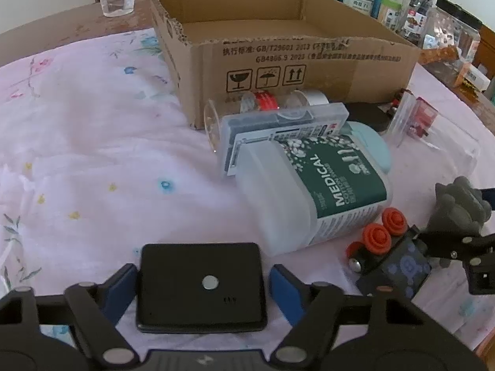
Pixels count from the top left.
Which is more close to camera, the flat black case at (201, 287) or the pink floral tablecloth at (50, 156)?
Closer: the flat black case
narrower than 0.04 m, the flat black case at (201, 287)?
no
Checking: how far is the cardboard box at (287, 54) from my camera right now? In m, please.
Roughly 0.193 m.
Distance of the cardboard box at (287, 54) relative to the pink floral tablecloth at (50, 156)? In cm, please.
~20.0 cm
